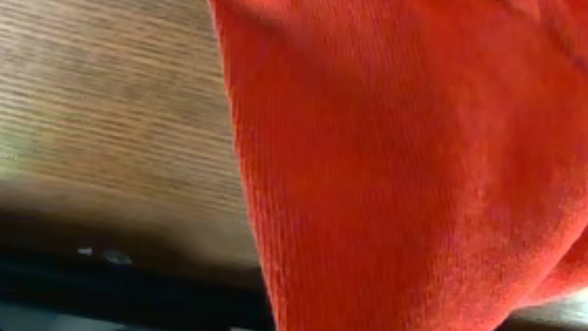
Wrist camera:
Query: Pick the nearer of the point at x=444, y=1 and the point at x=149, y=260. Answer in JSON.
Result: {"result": "point at x=444, y=1"}
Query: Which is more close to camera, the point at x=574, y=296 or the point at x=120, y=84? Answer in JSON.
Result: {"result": "point at x=120, y=84"}
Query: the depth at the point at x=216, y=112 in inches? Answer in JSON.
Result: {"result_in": 7.9}
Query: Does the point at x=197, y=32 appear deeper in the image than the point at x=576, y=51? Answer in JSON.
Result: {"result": true}
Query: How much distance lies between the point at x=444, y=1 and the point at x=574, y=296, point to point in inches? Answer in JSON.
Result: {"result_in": 5.3}
